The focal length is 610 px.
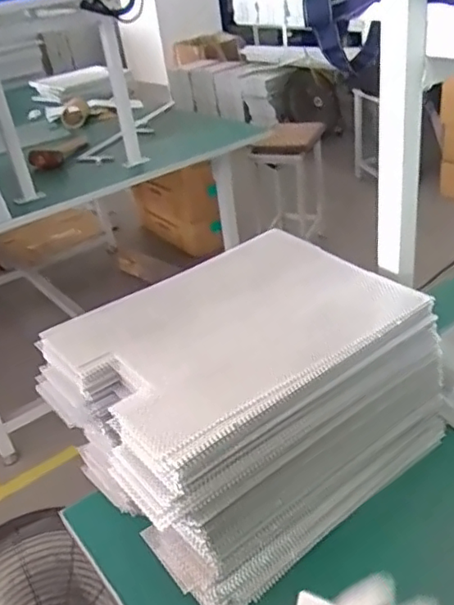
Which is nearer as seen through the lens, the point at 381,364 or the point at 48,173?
the point at 381,364

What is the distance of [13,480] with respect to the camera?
1799mm

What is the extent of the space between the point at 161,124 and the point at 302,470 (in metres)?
1.628

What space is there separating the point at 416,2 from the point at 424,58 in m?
0.056

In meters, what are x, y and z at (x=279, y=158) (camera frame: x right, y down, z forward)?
(0.233, -0.632, 2.675)

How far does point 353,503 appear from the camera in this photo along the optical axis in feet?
2.113

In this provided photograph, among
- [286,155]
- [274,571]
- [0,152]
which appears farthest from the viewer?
[286,155]

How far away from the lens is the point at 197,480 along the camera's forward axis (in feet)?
1.615

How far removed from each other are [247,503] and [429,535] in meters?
0.313

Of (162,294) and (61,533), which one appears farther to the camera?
(61,533)

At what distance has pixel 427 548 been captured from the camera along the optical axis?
722mm

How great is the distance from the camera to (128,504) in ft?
2.225

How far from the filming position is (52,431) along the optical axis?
1.851m

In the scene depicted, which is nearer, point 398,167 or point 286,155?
point 398,167

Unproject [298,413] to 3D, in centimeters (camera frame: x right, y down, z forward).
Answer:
(6.5, 10.1, 54.9)

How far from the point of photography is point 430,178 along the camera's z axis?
8.953ft

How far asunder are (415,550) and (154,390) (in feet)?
1.325

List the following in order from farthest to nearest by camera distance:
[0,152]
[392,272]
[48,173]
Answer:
1. [0,152]
2. [48,173]
3. [392,272]

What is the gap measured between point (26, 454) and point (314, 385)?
1.508m

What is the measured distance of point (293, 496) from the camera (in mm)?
577

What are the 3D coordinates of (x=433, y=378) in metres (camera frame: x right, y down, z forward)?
(0.231, 0.086, 0.673)

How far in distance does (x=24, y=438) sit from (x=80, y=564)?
84.7 cm

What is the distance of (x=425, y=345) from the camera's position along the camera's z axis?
2.078 feet
